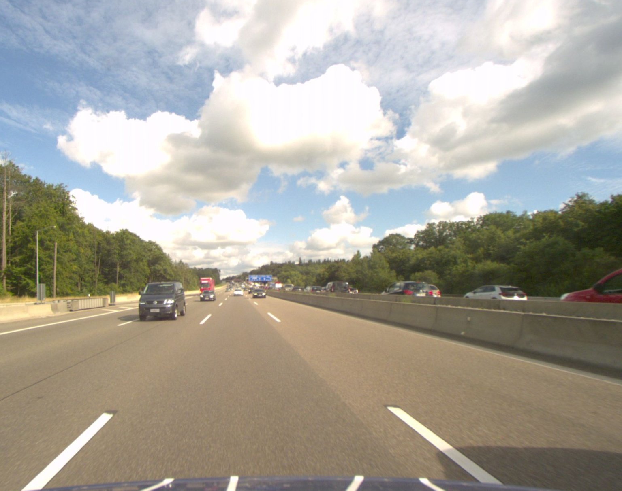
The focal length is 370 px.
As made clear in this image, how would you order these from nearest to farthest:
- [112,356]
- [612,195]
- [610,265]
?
[112,356], [610,265], [612,195]

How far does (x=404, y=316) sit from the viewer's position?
48.3 feet

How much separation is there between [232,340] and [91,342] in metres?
4.62

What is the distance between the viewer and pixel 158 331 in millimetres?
13364

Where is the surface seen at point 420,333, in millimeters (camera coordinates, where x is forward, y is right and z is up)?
(12729, 3381, -2943)

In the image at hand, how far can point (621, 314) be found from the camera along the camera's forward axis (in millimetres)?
3729

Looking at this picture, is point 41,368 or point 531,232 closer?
point 41,368

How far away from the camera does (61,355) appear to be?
8.39 meters

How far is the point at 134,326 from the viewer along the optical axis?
608 inches

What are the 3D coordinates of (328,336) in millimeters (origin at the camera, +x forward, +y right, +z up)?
(12186, 441, -3002)

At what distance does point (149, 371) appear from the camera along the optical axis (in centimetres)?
682

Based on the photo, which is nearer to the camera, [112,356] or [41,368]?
[41,368]

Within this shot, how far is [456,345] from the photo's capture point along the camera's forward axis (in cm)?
1044

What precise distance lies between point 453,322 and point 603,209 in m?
52.7

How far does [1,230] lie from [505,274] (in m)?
86.0

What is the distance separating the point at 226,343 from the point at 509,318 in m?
7.17

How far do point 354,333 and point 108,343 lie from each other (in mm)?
8153

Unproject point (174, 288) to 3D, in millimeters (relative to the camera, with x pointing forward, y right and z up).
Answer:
(18133, -7235, -2189)

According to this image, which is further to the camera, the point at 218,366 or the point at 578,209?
the point at 578,209

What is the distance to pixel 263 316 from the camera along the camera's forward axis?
1994cm

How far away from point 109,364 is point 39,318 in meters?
17.1

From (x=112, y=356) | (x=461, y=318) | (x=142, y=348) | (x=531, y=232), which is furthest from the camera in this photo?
(x=531, y=232)

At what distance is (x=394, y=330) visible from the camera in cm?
1376
